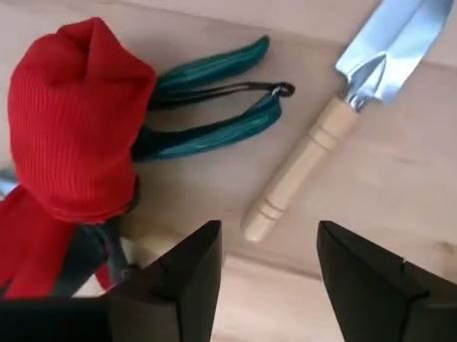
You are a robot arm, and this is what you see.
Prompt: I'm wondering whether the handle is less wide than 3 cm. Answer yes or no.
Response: Yes

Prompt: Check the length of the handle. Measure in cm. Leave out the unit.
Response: 9.2

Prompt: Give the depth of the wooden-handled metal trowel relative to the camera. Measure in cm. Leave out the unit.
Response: 15.8

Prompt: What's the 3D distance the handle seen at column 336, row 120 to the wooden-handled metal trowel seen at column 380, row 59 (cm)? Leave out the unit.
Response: 3.6

